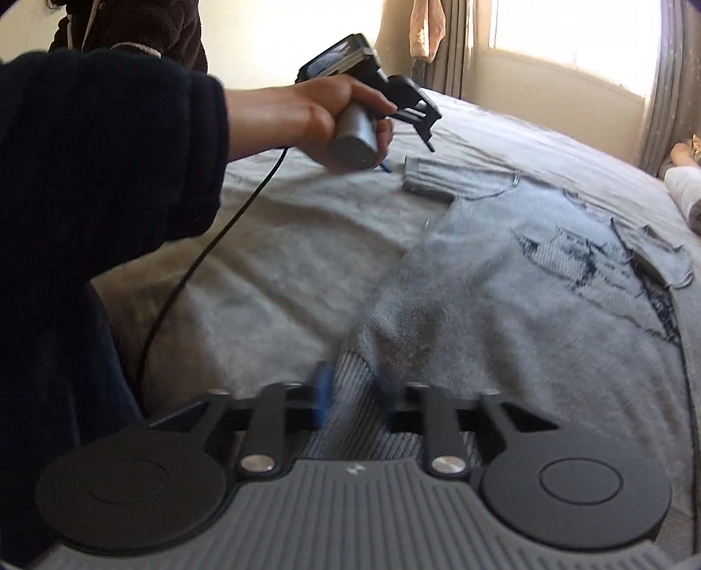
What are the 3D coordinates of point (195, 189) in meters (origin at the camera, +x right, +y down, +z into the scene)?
(-0.083, -0.053, 0.150)

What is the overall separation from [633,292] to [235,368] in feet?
1.185

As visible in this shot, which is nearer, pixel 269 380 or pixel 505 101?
pixel 269 380

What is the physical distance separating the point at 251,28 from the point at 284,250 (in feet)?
5.472

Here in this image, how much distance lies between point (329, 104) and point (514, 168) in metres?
0.443

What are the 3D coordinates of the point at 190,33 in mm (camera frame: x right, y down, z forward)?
(-381, -604, 509)

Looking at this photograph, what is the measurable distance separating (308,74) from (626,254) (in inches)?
16.58

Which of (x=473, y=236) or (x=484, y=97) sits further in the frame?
(x=484, y=97)

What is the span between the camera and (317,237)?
283 mm

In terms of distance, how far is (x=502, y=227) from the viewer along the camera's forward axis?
1.081ft

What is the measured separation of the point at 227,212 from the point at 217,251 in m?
0.075

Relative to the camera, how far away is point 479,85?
2139 mm

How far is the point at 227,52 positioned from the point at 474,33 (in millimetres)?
1951

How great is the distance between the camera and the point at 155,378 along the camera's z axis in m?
0.167

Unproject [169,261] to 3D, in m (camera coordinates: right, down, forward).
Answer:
(-0.156, -0.026, 0.245)

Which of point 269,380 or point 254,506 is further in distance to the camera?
point 269,380

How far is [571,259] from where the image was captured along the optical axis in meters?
0.280

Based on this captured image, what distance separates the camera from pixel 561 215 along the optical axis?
37.1 centimetres

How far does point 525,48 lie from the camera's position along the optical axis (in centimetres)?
177.6

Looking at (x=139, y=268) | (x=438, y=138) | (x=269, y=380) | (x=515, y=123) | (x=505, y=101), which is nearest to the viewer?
(x=269, y=380)

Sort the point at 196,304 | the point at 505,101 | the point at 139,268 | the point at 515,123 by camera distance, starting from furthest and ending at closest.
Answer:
the point at 505,101, the point at 515,123, the point at 139,268, the point at 196,304

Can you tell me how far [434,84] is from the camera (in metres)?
2.234

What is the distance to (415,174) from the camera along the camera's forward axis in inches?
16.93
